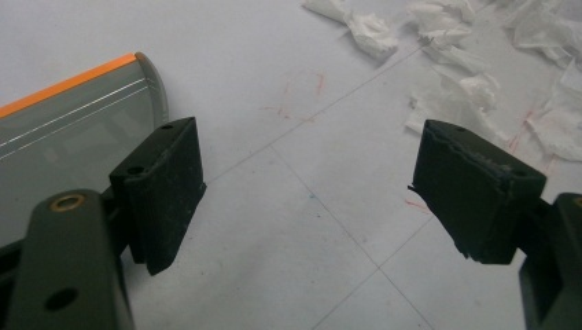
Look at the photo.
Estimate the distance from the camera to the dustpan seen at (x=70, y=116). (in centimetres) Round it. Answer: That's 19 cm.
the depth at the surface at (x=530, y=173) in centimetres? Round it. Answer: Estimated at 7 cm.
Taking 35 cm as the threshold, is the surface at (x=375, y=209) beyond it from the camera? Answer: Nope.
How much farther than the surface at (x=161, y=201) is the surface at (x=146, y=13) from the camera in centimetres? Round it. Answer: 17 cm.
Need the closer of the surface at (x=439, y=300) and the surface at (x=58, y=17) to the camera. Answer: It's the surface at (x=439, y=300).
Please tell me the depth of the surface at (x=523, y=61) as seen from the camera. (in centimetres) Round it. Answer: Maybe 22 cm.
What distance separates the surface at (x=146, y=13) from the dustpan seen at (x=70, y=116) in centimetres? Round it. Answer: Estimated: 11 cm.
